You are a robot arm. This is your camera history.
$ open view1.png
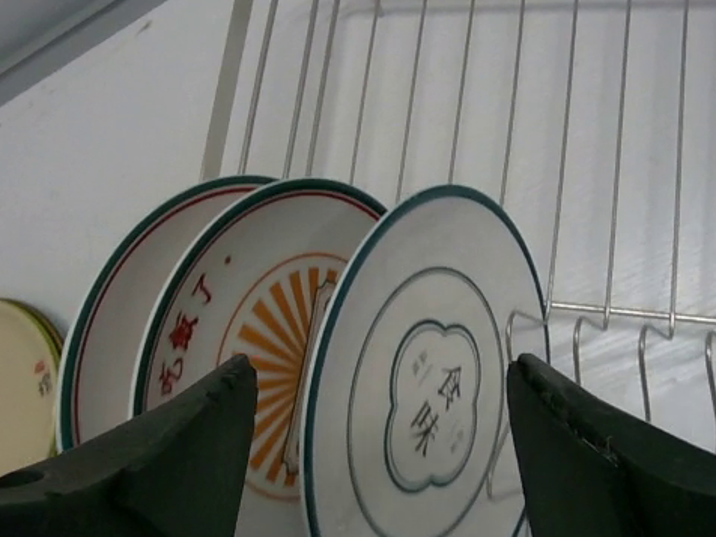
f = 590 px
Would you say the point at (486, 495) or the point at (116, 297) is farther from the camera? point at (486, 495)
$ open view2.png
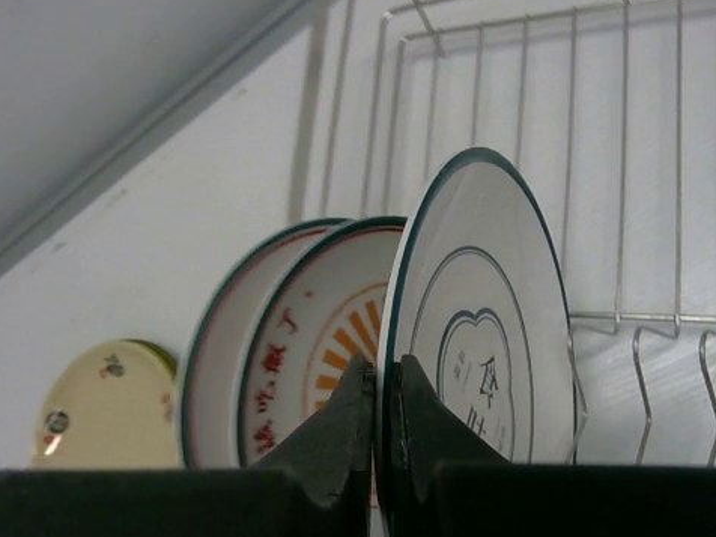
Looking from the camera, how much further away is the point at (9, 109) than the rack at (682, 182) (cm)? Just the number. 19.6
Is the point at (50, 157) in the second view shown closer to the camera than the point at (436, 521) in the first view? no
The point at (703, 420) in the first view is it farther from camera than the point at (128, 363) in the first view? yes
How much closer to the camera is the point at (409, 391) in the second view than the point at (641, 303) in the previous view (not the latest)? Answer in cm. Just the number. 19.1
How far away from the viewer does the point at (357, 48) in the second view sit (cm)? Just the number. 45.0
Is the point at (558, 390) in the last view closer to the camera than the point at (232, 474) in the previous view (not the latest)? no
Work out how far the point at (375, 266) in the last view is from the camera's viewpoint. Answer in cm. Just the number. 27.7
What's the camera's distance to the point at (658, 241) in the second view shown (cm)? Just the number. 32.2
